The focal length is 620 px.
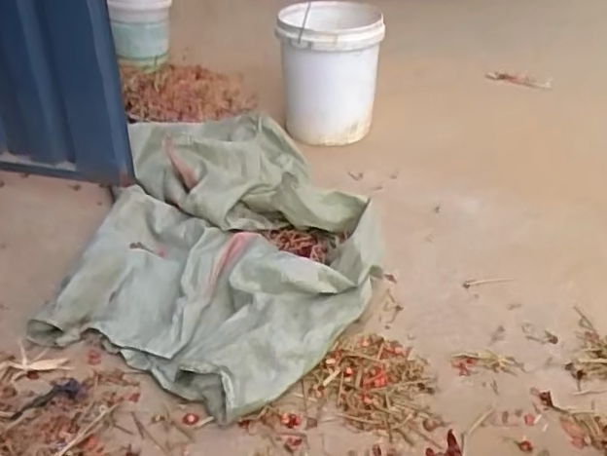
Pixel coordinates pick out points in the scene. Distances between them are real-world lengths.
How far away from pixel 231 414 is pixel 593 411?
0.61m

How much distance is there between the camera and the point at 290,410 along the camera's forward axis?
1.04 metres

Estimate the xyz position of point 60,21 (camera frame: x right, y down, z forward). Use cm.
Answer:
(-51.1, -43.3, 131.5)

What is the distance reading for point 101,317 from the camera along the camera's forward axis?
3.815ft

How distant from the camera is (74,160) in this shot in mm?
1473

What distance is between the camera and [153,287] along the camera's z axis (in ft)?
4.03

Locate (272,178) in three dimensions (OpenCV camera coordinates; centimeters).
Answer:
(-7.4, -11.8, 150.5)

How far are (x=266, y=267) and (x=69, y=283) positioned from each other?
377 millimetres

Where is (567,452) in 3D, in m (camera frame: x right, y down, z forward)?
(0.415, 0.352, 0.981)

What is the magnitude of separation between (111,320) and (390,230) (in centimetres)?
68.5

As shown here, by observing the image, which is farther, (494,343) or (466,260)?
(466,260)

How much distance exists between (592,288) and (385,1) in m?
1.81

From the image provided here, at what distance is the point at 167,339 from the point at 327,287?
0.32m

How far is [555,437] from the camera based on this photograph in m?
1.00

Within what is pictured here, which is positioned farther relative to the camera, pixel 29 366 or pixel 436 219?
pixel 436 219

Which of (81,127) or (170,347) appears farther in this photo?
(81,127)

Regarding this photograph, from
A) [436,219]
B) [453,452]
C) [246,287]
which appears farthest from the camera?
[436,219]

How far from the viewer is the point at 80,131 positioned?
4.738 ft

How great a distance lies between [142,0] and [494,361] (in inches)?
56.56

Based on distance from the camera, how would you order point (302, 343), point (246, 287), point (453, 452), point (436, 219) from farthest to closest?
1. point (436, 219)
2. point (246, 287)
3. point (302, 343)
4. point (453, 452)

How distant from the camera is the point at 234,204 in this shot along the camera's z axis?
136.1 centimetres

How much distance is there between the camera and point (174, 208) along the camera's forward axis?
1.37 meters

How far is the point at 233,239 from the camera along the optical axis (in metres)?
1.30
